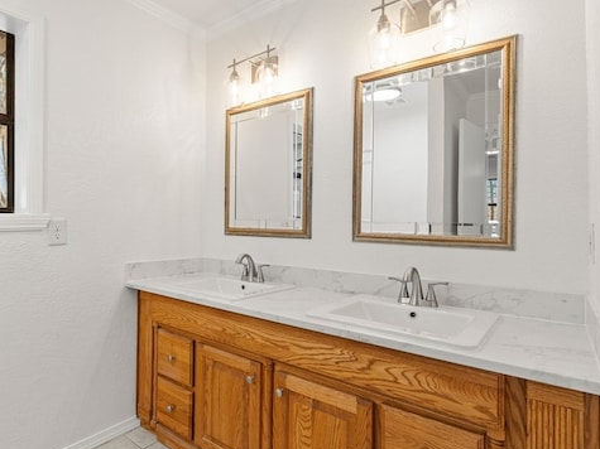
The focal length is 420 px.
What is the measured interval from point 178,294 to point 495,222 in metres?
1.45

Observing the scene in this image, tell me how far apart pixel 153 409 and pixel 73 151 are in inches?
56.6

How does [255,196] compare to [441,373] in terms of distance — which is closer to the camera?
[441,373]

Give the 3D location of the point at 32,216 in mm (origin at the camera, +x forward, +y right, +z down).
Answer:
(1827, -1245, -38)

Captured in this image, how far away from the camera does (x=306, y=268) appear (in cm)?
227

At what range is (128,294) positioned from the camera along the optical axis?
2.30 meters

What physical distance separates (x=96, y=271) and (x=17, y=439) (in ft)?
2.71

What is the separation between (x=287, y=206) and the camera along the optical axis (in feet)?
7.73

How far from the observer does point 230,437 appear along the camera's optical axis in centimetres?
183

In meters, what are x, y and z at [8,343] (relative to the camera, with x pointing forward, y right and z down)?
(1.77, -1.31, 0.54)

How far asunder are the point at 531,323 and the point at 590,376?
1.64 feet

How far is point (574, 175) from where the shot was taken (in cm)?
160

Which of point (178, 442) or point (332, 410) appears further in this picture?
point (178, 442)

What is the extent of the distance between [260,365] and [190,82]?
6.11 feet

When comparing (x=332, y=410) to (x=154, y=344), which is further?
(x=154, y=344)

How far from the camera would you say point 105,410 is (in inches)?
85.6

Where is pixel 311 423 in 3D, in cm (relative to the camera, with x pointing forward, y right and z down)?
(159, 4, 75)

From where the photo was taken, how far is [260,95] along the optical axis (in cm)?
245

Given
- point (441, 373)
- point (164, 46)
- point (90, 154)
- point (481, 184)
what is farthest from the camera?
point (164, 46)

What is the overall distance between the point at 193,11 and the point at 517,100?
1897 mm

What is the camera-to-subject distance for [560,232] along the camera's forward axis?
162cm

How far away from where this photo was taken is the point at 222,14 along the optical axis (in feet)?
8.38

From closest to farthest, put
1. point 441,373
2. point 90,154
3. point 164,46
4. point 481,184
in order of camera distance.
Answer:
point 441,373, point 481,184, point 90,154, point 164,46
